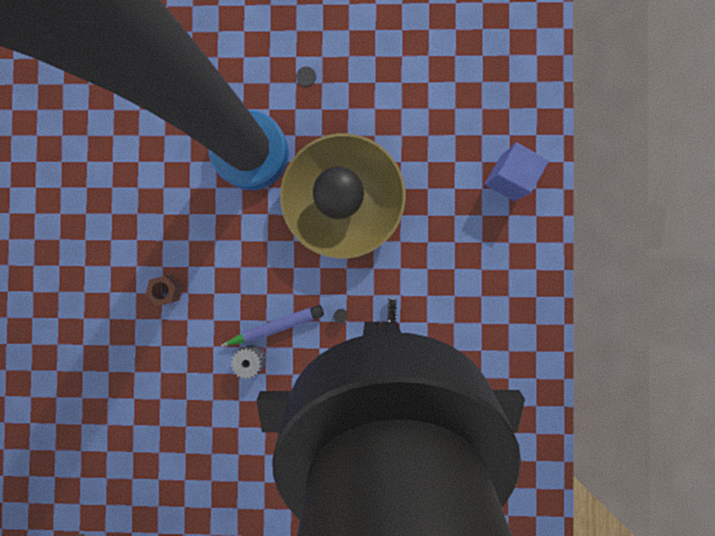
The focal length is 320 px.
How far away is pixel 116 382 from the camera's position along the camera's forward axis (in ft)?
1.270

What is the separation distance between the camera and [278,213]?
1.265ft

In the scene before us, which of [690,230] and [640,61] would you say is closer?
[690,230]

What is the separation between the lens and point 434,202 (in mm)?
381

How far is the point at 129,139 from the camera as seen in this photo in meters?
0.391

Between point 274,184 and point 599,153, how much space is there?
512 mm

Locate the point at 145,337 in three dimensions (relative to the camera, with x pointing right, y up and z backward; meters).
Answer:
(-0.257, -0.085, -0.387)

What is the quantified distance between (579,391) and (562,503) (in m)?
0.241

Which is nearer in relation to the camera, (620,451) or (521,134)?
(521,134)

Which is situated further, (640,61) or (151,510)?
(640,61)

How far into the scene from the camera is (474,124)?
15.02 inches

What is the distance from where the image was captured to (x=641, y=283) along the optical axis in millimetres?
431

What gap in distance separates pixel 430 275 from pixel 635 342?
31.8 cm

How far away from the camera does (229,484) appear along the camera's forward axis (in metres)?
0.382

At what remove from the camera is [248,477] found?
1.253 ft

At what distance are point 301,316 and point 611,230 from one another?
0.481 m

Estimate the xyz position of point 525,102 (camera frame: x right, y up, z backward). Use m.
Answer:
(0.201, 0.198, -0.381)
